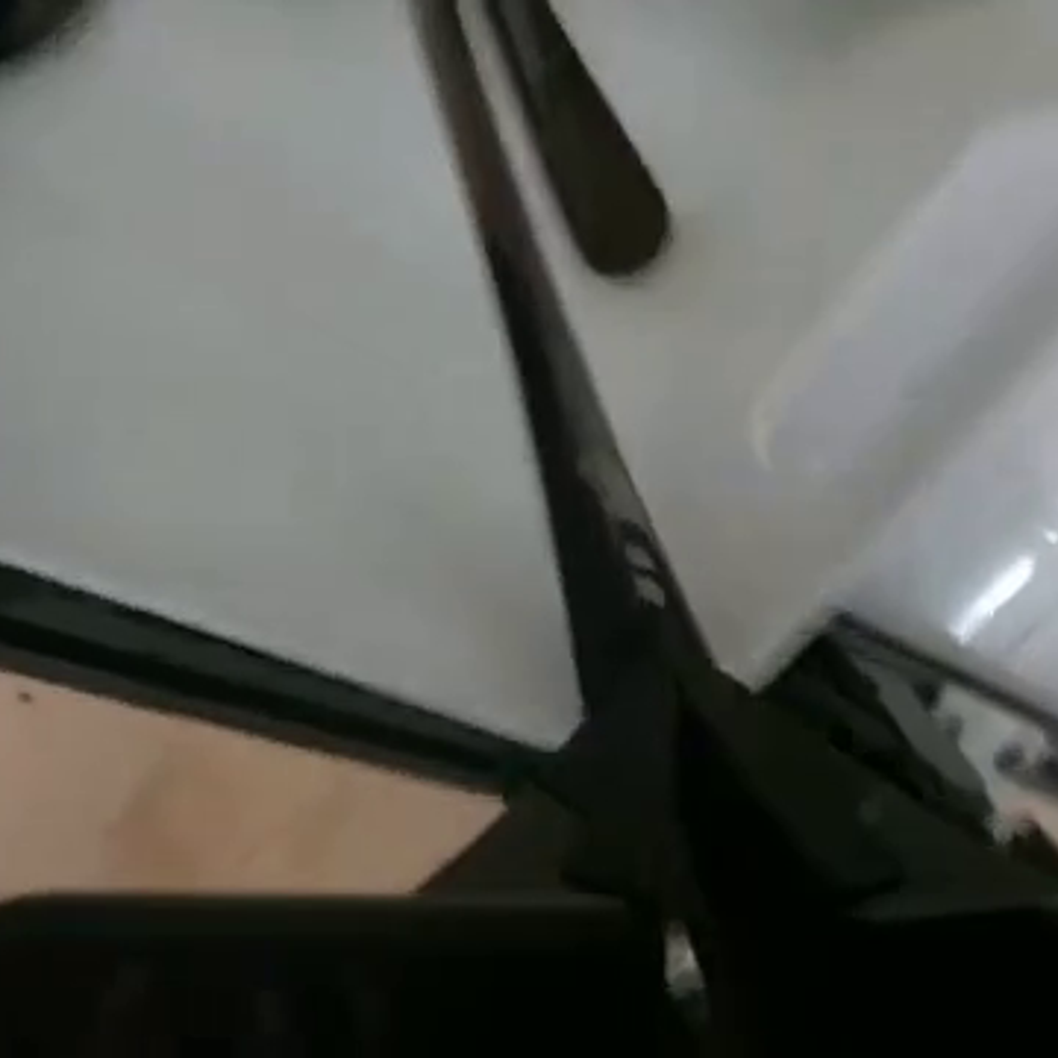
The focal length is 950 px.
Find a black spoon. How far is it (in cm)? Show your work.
Location: (612, 204)
Edges: (538, 148), (612, 111)
Apparent size = √((612 − 538)² + (148 − 111)²) = 83 px
True size ≈ 1.4 cm
Depth = focal length × true size / apparent size = 950 × 1.4 / 83 = 16.0 cm
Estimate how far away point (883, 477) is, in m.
0.227
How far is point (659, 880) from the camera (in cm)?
6.2
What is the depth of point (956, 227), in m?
0.194
